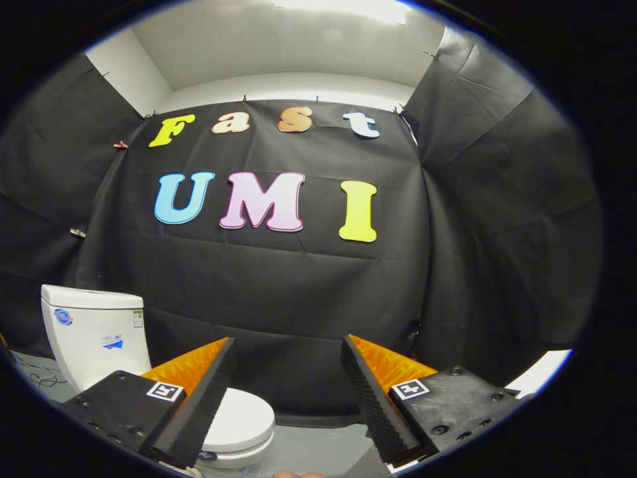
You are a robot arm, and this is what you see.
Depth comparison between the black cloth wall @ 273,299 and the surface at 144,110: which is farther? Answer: That would be the surface at 144,110.
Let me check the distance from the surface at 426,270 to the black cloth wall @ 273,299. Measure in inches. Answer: approx 26.0in
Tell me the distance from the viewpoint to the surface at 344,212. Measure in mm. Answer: Somewhere near 944mm.
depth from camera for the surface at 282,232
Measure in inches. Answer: Roughly 35.3in.
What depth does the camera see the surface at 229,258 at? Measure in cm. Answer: It's about 84.1cm away.
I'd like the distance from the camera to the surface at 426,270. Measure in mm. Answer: Its depth is about 866mm.
